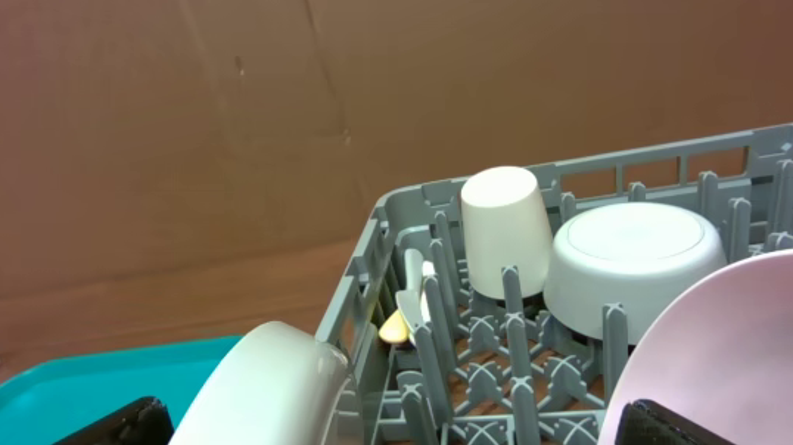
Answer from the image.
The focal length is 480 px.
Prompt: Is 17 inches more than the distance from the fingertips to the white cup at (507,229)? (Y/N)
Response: Y

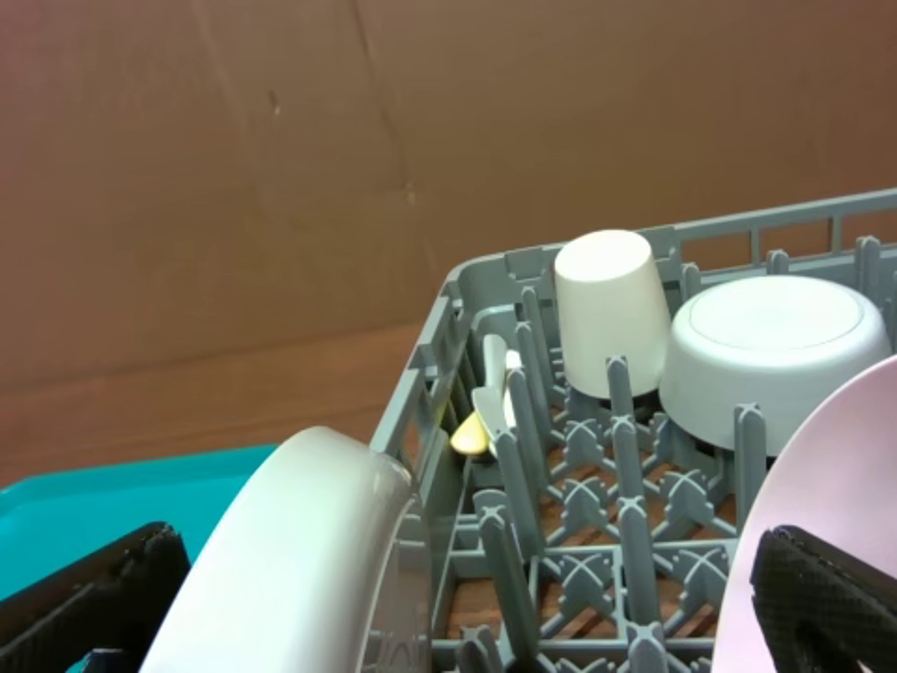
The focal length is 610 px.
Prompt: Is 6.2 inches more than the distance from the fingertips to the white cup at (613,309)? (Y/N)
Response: N

